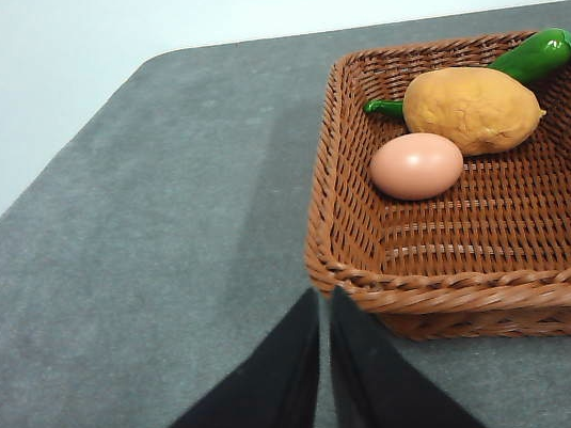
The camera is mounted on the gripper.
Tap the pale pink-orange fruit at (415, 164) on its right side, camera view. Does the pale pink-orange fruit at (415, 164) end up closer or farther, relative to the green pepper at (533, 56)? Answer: farther
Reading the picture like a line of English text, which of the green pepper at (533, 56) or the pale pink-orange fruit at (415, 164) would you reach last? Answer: the green pepper
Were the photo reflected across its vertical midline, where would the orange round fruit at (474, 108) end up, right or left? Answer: left
